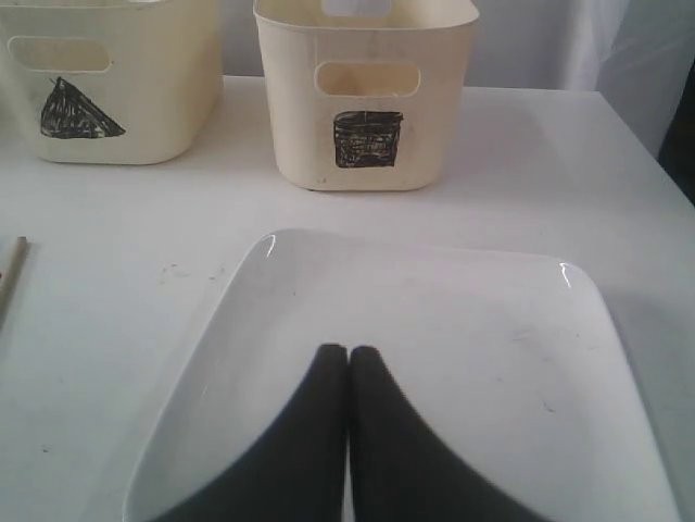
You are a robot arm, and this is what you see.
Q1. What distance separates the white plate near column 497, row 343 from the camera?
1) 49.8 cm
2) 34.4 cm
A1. 2

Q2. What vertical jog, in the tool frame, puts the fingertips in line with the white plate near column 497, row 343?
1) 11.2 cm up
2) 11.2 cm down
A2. 2

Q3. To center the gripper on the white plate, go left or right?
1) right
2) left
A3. 1

